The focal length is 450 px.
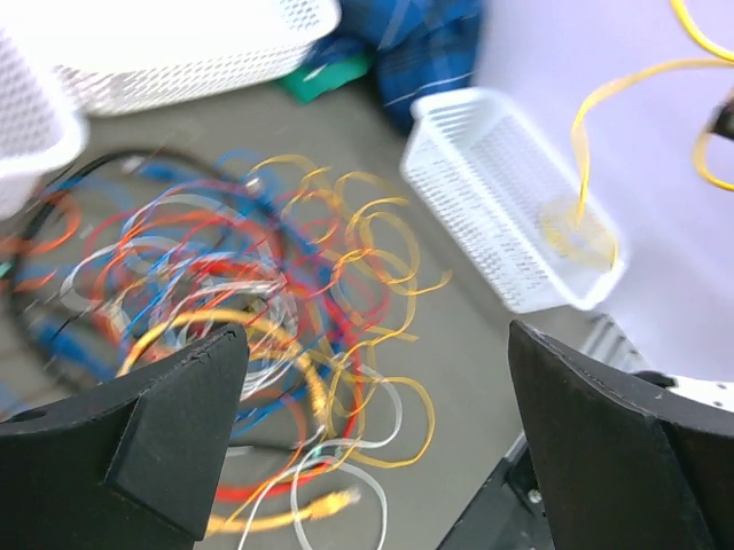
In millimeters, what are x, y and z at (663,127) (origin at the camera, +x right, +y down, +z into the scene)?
(411, -210, 627)

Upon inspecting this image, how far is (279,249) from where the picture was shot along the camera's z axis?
0.475 meters

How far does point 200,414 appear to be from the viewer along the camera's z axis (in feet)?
0.362

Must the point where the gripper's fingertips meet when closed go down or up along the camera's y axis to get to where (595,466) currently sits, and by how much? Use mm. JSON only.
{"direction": "down", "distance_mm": 19}

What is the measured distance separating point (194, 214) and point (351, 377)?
22.4cm

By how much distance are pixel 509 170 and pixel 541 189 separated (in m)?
0.064

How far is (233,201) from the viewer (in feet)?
1.559

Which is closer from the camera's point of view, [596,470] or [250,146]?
[596,470]

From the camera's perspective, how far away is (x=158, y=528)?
91 mm

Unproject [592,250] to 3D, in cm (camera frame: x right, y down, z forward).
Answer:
(35.8, -4.1, 72.7)

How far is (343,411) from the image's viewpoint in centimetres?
41.7

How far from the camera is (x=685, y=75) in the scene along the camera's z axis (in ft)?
1.945

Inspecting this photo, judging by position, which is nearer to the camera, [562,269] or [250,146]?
[250,146]

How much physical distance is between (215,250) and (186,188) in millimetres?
76

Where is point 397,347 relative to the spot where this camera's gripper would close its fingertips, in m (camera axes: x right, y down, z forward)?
(0.026, 0.060, 0.344)

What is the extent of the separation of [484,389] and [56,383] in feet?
1.382

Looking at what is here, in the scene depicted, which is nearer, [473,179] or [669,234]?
[473,179]

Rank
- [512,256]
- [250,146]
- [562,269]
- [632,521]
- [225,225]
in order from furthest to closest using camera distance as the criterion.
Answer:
[562,269]
[512,256]
[250,146]
[225,225]
[632,521]

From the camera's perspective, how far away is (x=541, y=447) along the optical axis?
4.65 inches

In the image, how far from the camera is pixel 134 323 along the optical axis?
1.163 feet

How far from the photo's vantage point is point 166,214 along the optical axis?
16.82 inches

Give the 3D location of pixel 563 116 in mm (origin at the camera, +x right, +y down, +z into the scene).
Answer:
(304, -254, 708)

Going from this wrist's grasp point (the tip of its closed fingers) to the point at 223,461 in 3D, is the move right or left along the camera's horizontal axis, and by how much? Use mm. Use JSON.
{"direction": "left", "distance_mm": 44}

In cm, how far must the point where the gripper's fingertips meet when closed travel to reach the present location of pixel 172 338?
27.1

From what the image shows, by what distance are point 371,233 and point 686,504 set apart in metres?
0.512

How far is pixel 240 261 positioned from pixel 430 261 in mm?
262

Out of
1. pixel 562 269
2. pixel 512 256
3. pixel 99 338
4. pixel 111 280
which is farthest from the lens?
pixel 562 269
